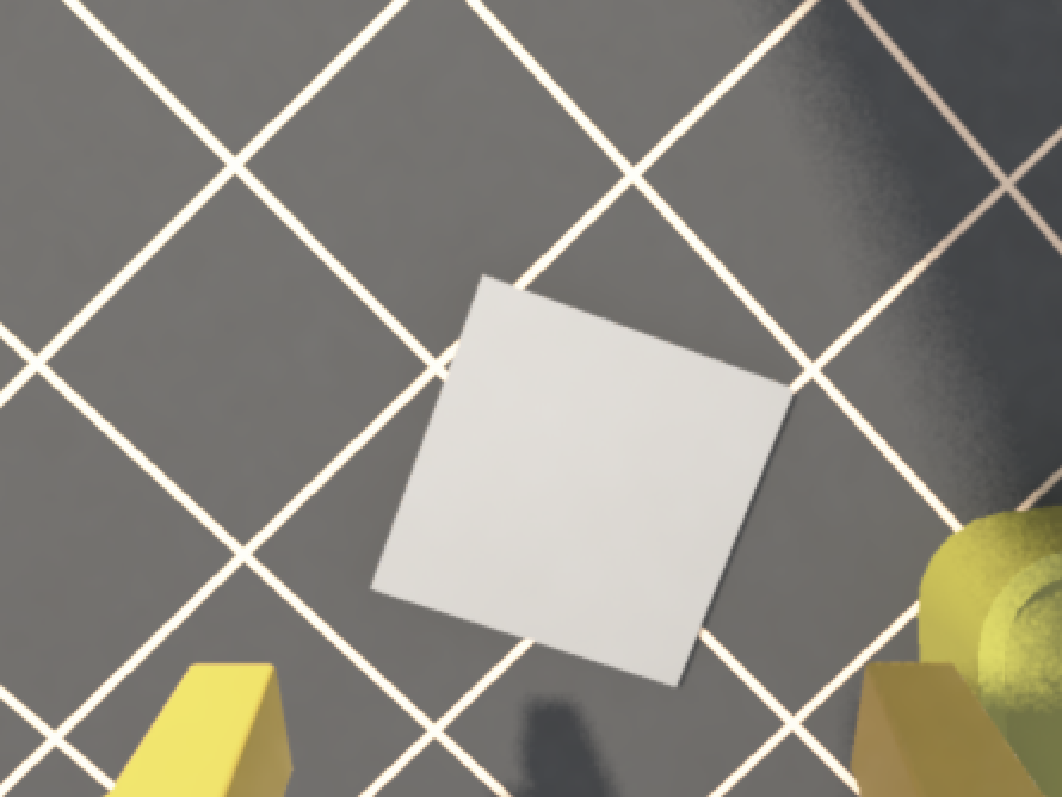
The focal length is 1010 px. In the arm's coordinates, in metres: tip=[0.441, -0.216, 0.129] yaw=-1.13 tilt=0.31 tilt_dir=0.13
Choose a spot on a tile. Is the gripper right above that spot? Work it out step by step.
Tile: pixel (581, 483)
Where the gripper would land: (520, 505)
Offset right in the picture ≈ 0.012 m
Offset up in the picture ≈ 0.005 m
Picture right, in the arm's axes = (cos(yaw), sin(yaw)) = (cos(-1.13), sin(-1.13)) = (0.427, -0.904)
Picture up, in the arm's axes = (-sin(yaw), cos(yaw)) = (0.904, 0.427)
Move = offset right × picture right + offset up × picture up = 0.012 × (0.427, -0.904) + 0.005 × (0.904, 0.427) = (0.010, -0.009) m
New position = tip + move = (0.441, -0.216) + (0.010, -0.009) = (0.451, -0.225) m
Distance to move = √(0.010² + (-0.009)²) = 0.013 m
Lined up (within 0.02 m)? 0.013 < 0.02, so yes
